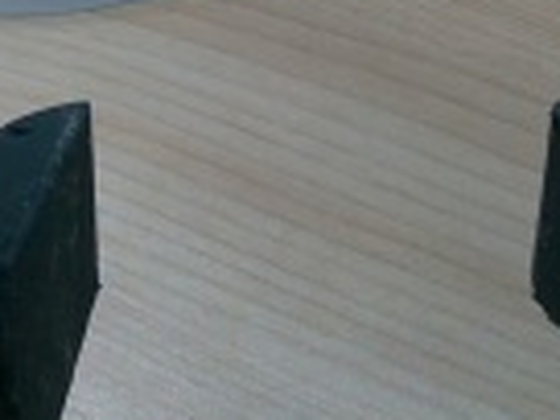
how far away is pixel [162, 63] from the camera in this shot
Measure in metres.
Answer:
0.210 m.
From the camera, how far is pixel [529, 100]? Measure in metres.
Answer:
0.207 m.
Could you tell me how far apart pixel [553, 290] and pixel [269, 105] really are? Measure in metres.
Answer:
0.112 m.
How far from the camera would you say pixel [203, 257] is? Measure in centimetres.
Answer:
18.5 cm.
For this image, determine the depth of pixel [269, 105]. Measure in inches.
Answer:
8.1 in.
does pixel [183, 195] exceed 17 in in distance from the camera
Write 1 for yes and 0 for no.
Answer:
0
